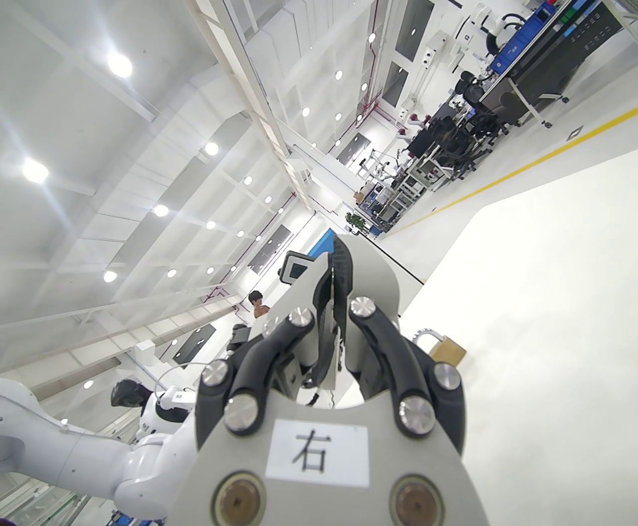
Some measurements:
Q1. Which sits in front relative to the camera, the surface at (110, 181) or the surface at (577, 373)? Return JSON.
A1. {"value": "surface at (577, 373)"}

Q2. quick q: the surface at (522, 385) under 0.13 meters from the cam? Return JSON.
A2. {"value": false}

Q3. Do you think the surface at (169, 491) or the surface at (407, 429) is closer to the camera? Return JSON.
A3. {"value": "surface at (407, 429)"}

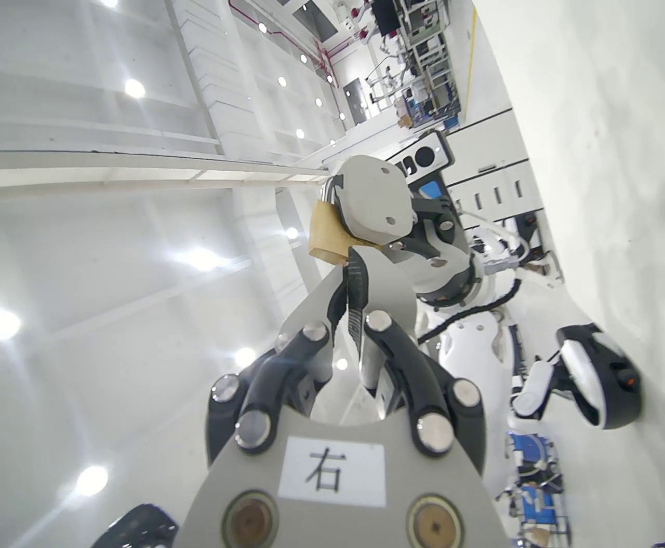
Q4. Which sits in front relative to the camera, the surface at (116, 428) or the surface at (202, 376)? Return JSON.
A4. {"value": "surface at (116, 428)"}

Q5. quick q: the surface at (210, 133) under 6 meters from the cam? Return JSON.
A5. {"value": true}

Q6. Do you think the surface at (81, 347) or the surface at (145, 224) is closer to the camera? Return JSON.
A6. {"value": "surface at (81, 347)"}

